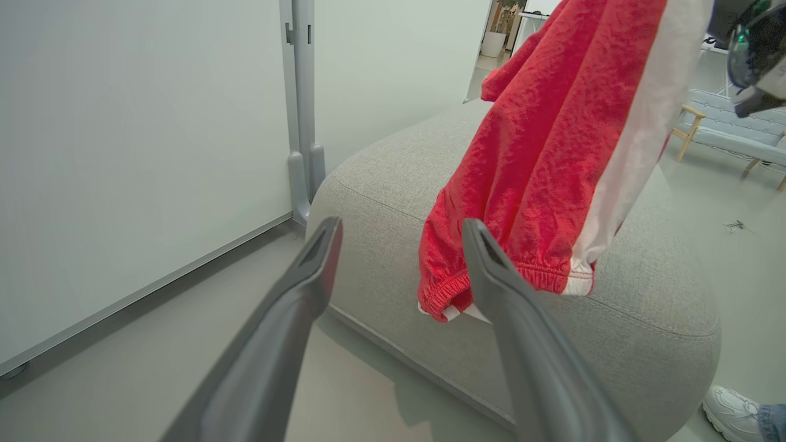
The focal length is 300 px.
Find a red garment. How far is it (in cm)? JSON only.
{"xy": [540, 153], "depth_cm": 21.0}
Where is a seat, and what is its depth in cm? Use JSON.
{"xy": [381, 184], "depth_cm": 42.1}
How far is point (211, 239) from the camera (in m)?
0.603
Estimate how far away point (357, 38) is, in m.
0.721
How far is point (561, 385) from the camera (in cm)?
5.4
